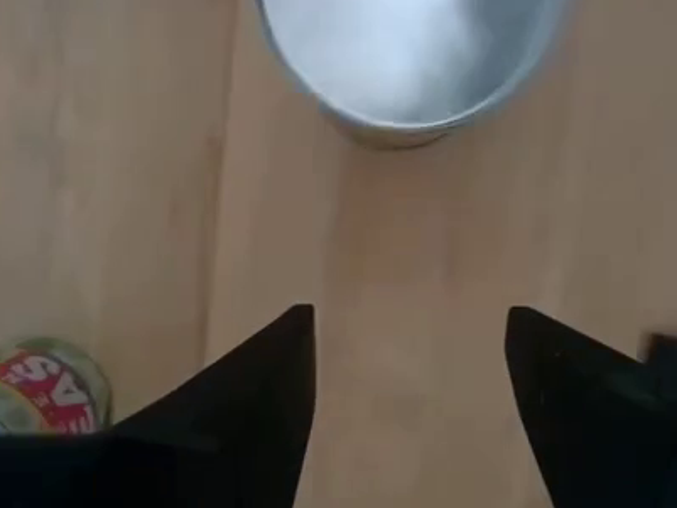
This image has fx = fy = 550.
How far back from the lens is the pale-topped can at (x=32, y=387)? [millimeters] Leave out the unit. 205
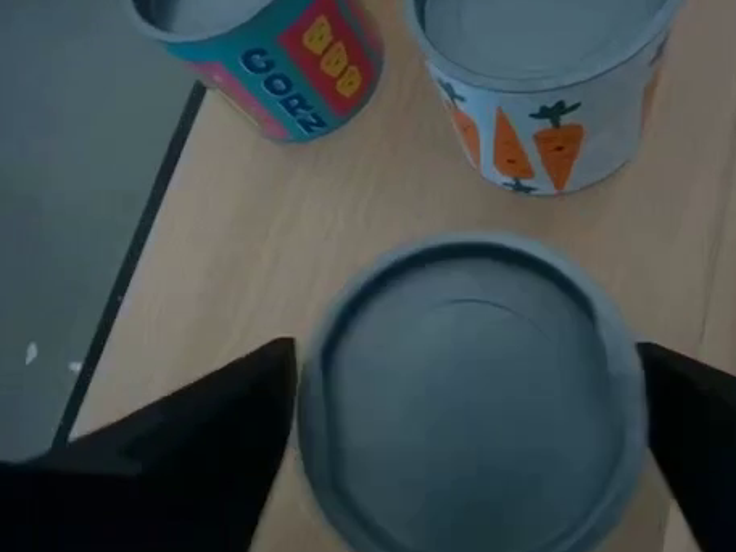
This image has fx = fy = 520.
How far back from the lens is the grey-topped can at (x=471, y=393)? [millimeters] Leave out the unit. 95
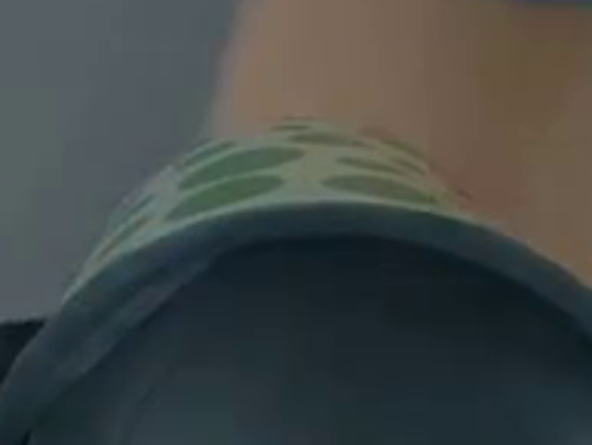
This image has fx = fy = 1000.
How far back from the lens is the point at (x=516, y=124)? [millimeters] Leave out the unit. 154
